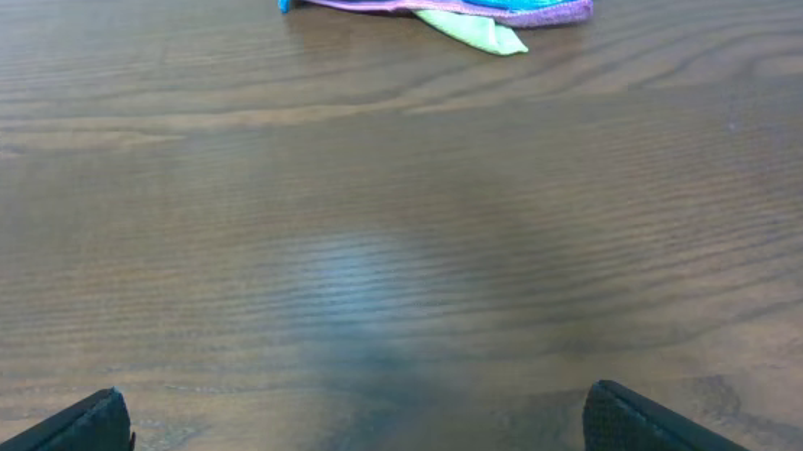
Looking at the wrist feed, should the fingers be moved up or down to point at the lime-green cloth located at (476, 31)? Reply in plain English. Up, toward the lime-green cloth.
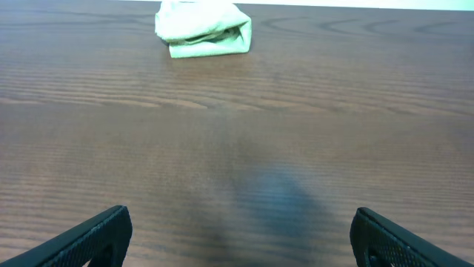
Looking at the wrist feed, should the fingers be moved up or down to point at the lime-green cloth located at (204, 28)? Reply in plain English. Up, toward the lime-green cloth.
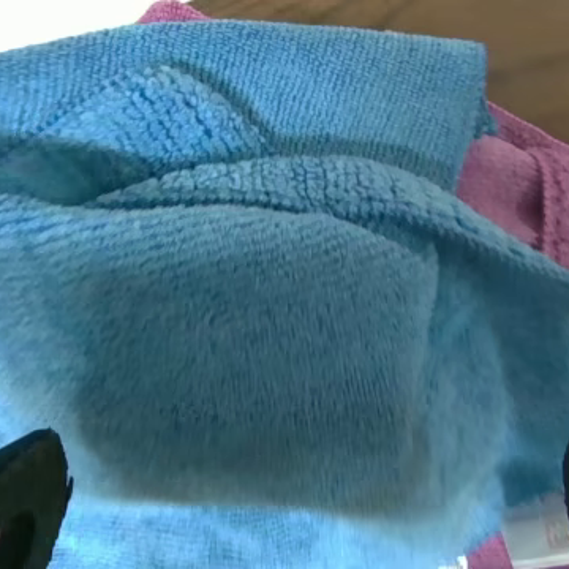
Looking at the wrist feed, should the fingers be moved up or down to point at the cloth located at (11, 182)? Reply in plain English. Up, toward the cloth located at (11, 182).
